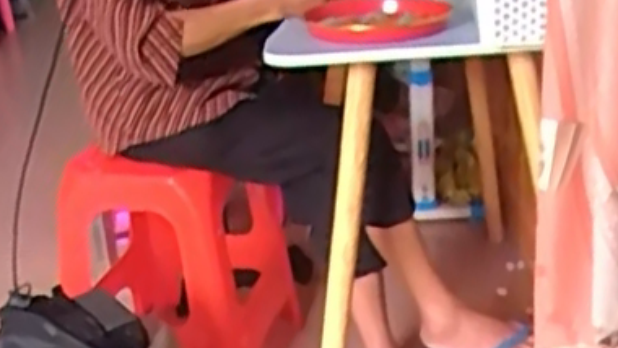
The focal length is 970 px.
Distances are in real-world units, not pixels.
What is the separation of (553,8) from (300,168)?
0.575m

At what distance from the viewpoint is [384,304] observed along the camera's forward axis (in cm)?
177.7

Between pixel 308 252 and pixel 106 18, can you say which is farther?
pixel 308 252

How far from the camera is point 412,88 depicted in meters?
2.321

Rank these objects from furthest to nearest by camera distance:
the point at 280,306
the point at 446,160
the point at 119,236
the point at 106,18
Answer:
the point at 446,160, the point at 119,236, the point at 280,306, the point at 106,18

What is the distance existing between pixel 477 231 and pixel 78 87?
1.193m

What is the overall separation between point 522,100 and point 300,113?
0.383 metres

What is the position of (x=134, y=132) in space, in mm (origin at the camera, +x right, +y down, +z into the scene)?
(-283, -67, 1586)

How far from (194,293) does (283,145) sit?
299 millimetres

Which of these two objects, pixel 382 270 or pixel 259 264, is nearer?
pixel 382 270

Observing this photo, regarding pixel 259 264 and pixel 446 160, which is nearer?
pixel 259 264

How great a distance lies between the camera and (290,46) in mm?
1333

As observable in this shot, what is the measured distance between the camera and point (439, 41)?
1.315m

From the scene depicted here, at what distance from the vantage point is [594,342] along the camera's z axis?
1300mm

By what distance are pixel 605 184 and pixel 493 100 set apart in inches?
38.97

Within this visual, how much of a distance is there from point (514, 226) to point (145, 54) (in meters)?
1.311

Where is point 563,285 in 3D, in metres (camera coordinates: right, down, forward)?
(0.346, 0.152, 1.301)

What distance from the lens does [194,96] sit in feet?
5.109

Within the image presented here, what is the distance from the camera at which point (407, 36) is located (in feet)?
4.401

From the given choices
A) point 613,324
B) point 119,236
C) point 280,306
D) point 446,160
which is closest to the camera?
point 613,324

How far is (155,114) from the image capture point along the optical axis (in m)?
1.536

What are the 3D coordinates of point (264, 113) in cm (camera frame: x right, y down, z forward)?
(-7.6, -10.3, 164.4)

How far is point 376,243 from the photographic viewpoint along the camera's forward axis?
170.4 cm
